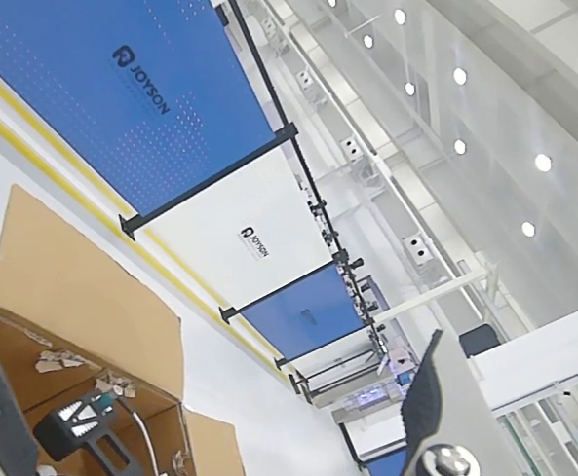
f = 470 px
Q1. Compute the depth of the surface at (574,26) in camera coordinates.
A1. 8.28 metres from the camera.

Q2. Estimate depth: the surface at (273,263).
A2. 3.62 metres from the camera.

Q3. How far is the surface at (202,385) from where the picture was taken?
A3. 2.81 metres or so.

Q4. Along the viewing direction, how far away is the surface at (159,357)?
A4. About 0.53 metres.

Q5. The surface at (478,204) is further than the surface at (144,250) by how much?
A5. by 6.61 metres

